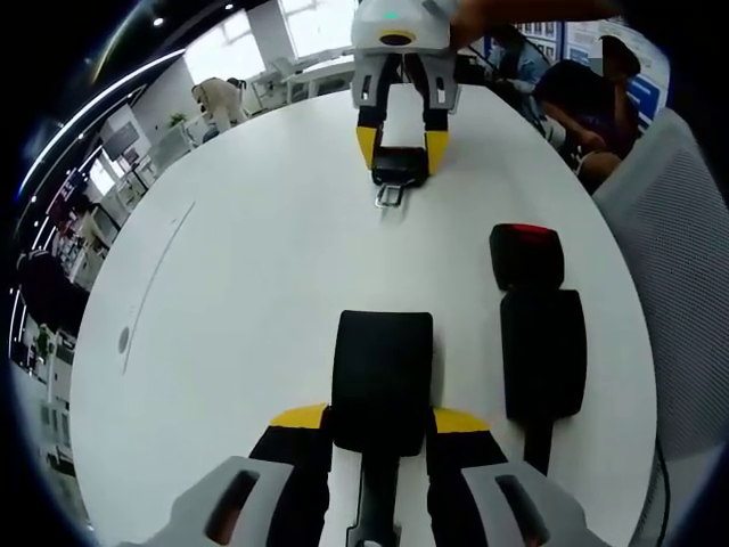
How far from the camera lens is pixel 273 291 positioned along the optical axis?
0.189 metres

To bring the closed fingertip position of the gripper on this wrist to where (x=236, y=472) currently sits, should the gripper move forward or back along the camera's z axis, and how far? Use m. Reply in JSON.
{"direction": "back", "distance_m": 0.069}

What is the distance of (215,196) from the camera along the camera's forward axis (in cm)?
29.5

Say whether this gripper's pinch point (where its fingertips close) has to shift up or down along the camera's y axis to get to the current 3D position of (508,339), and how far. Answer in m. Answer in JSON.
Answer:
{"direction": "up", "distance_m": 0.032}

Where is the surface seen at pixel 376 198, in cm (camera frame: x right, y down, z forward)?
(0.1, -8.6, 21.4)

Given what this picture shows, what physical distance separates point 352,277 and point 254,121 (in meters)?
0.643

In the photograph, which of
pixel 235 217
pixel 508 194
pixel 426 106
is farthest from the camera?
pixel 235 217

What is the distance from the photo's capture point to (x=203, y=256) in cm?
23.0

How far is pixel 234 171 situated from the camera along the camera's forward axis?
324mm

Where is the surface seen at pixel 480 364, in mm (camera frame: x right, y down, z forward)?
(66, 46, 138)

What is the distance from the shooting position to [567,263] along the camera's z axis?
15.8cm

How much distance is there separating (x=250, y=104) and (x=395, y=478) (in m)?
4.879

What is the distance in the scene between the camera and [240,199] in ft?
0.883

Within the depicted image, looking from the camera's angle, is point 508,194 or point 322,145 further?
point 322,145

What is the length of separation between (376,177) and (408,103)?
288 millimetres

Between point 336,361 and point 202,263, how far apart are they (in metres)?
0.222

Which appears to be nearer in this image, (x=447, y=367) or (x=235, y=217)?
(x=447, y=367)

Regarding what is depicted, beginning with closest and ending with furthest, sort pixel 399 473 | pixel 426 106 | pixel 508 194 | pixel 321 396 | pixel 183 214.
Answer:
pixel 399 473 → pixel 321 396 → pixel 426 106 → pixel 508 194 → pixel 183 214

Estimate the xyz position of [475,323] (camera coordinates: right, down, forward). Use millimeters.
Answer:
(67, 21, 151)

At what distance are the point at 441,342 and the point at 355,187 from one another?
17.6 cm

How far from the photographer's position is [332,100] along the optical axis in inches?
17.00

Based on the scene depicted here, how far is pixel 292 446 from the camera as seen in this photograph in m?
0.068

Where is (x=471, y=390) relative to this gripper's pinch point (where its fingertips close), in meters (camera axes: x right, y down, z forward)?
(0.055, 0.003, 0.016)

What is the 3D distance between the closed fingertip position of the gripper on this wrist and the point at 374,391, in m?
0.016

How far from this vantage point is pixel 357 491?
0.363 ft
